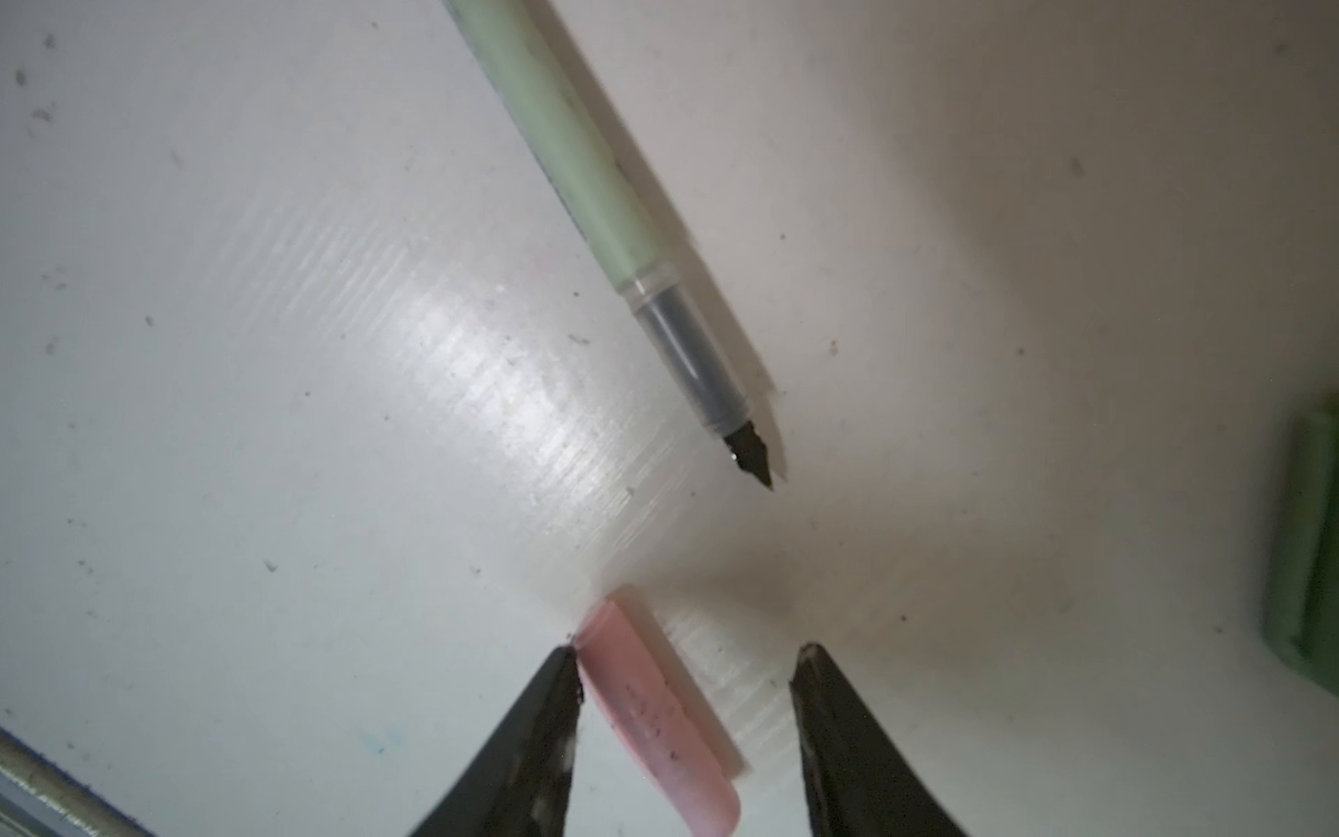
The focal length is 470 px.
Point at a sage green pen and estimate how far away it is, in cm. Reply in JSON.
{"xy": [579, 166], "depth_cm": 7.6}
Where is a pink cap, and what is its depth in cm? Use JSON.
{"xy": [653, 710], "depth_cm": 10.1}
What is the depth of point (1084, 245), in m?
0.082
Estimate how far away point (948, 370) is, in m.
0.089
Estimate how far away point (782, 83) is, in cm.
7.9
